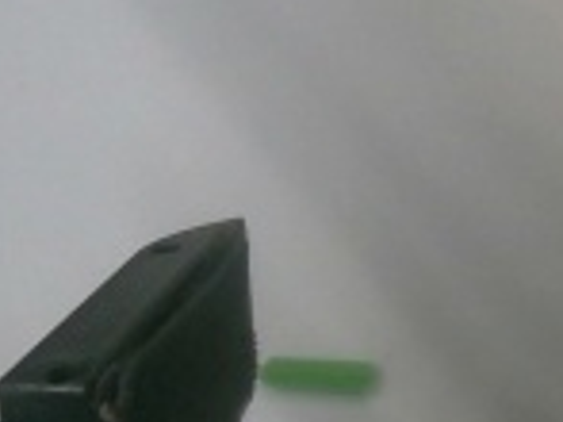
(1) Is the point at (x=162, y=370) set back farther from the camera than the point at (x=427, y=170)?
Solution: No.
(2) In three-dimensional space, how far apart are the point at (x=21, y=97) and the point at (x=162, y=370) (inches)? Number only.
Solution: 6.8
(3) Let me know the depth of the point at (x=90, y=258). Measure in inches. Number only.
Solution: 8.4
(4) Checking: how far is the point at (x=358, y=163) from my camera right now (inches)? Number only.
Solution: 8.5
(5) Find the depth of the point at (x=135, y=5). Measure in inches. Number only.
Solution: 9.6
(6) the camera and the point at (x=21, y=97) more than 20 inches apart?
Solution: No.
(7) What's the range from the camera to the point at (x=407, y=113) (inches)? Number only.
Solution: 8.6
